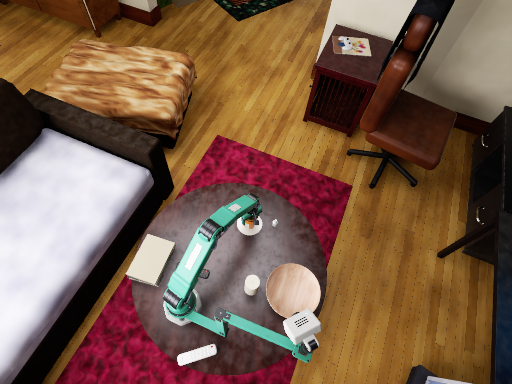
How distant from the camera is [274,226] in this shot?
69.94 inches

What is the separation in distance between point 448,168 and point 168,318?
8.031ft

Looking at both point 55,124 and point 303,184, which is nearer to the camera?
point 55,124

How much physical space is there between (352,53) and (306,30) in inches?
53.82

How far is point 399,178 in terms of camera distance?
2.569 metres

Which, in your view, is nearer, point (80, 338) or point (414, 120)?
point (80, 338)

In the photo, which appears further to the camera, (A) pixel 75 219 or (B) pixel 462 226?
(B) pixel 462 226

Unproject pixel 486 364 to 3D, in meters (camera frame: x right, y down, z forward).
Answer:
(1.378, 1.031, 1.912)

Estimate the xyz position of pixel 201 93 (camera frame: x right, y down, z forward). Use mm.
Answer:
(-497, -899, 2918)

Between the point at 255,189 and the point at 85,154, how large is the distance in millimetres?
1030

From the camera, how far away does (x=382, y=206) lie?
7.959 feet

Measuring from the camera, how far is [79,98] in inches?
86.82

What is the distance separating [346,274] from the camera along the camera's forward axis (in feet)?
7.020

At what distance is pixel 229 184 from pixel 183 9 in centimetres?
267.6

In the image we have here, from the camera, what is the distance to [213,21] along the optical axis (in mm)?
3488

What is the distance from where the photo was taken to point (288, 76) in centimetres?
310.8

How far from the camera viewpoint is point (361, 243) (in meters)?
2.261

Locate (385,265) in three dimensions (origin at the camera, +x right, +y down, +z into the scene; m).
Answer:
(0.886, 0.503, 2.189)

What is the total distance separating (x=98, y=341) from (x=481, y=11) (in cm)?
321.0

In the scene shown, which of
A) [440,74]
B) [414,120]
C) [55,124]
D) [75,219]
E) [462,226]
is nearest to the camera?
[75,219]

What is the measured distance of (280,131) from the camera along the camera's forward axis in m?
2.744

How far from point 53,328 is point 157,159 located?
3.381ft

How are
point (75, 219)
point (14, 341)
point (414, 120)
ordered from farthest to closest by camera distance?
point (414, 120), point (75, 219), point (14, 341)
